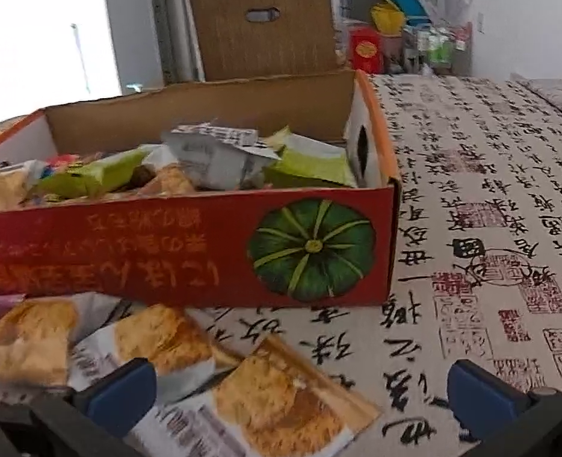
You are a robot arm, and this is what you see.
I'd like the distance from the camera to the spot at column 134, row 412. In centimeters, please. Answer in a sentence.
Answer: Along the camera's viewing axis, the spot at column 134, row 412 is 10.8 centimeters out.
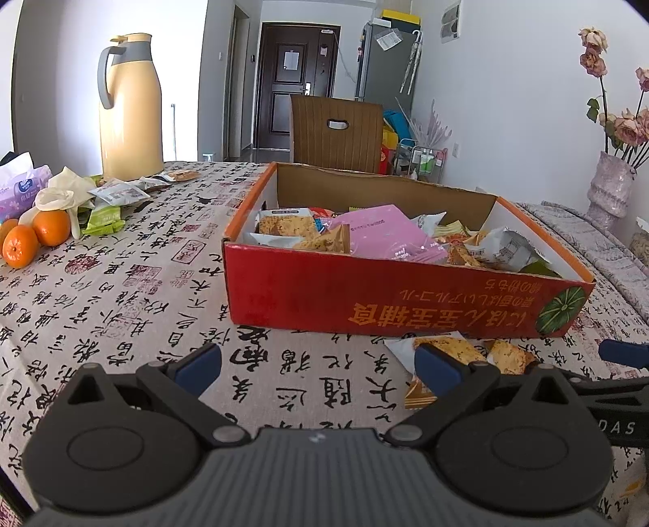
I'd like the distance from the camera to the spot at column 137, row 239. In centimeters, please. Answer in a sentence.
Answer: Along the camera's viewing axis, the spot at column 137, row 239 is 31.0 centimeters out.
